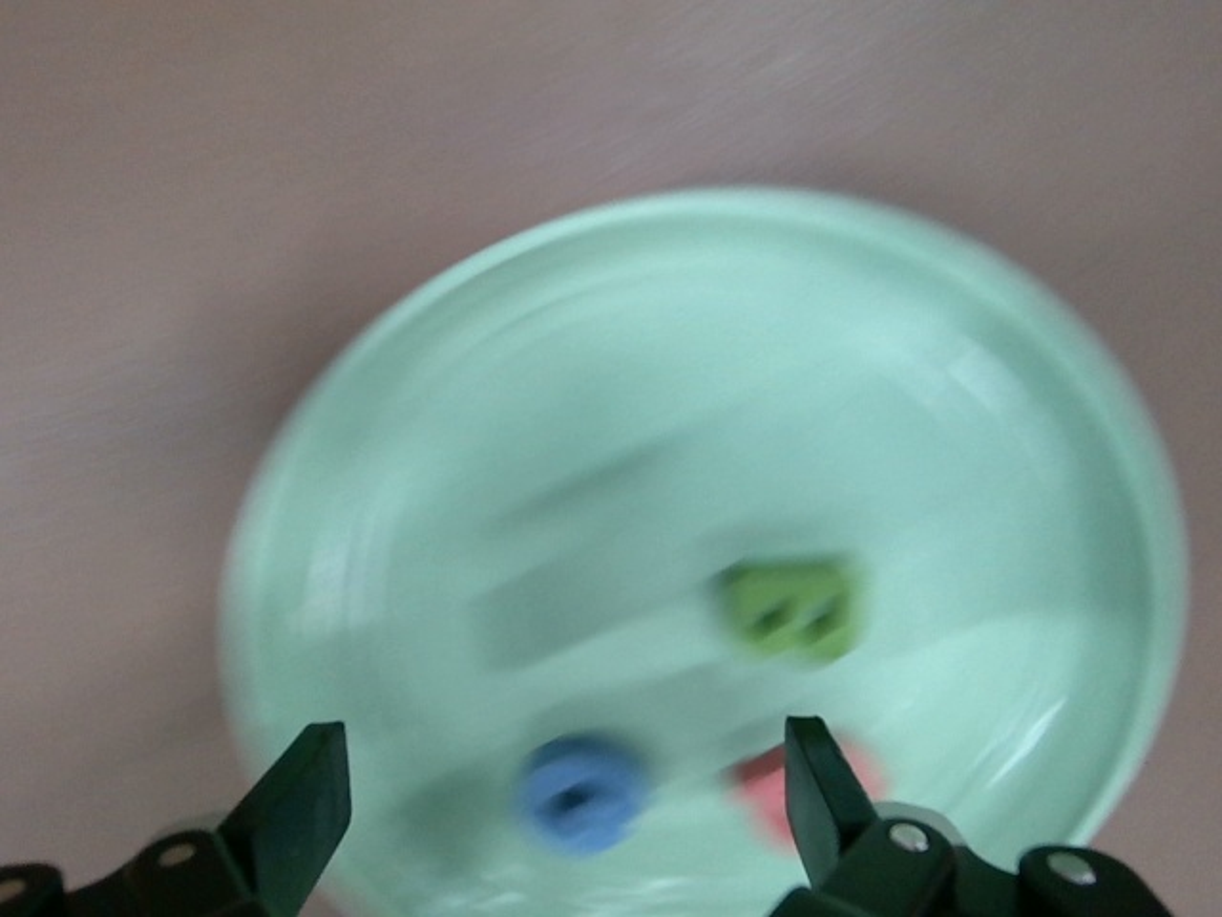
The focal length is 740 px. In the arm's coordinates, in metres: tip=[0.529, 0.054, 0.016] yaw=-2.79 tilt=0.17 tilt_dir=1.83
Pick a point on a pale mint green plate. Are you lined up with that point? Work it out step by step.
Pale mint green plate: pixel (655, 392)
Where the gripper would land: (571, 681)
Gap right in the picture ≈ 0.020 m
Gap up in the picture ≈ 0.072 m
Picture right, in the arm's axes = (cos(yaw), sin(yaw)) = (cos(-2.79), sin(-2.79)) = (-0.939, -0.344)
Picture up, in the arm's axes = (-sin(yaw), cos(yaw)) = (0.344, -0.939)
Move = gap right × picture right + gap up × picture up = 0.020 × (-0.939, -0.344) + 0.072 × (0.344, -0.939) = (0.006, -0.074) m
New position = tip + move = (0.529, 0.054) + (0.006, -0.074) = (0.535, -0.020) m
Length of the move = √(0.006² + (-0.074)²) = 0.074 m
Lined up (within 0.02 m)? 0.074 ≥ 0.02, so no
